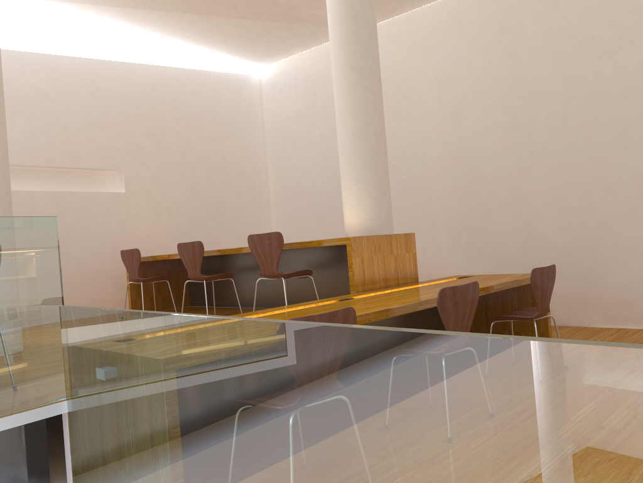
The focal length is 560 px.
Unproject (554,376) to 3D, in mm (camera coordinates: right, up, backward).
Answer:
(317, -183, -757)

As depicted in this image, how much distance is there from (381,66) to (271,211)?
2635mm

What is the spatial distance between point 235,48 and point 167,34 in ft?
3.09

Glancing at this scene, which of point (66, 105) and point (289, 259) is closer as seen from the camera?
point (289, 259)

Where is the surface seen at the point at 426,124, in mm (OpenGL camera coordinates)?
(1172, 1312, -6241)

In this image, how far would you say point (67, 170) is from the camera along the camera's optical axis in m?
6.20

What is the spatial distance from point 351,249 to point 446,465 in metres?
2.88

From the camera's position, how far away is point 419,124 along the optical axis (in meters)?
6.30

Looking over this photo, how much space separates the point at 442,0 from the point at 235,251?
11.9 ft

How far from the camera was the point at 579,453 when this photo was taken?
2.42 ft

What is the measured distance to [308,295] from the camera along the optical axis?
5.09m

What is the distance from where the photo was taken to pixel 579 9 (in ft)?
16.6

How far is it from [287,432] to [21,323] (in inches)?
59.5

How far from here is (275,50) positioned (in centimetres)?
740

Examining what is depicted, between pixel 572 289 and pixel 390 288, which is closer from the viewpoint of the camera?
pixel 390 288

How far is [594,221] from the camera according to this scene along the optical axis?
507 cm

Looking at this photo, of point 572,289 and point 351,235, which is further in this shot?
point 572,289

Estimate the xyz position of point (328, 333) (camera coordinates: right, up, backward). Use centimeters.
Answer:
(1, -18, -109)

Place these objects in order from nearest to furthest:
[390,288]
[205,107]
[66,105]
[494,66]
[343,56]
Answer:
[390,288]
[343,56]
[494,66]
[66,105]
[205,107]

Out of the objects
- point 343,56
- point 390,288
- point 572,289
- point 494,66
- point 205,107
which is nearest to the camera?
point 390,288

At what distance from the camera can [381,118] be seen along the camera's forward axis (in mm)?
4803

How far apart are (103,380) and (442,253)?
469cm

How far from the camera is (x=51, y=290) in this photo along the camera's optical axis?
2.32m
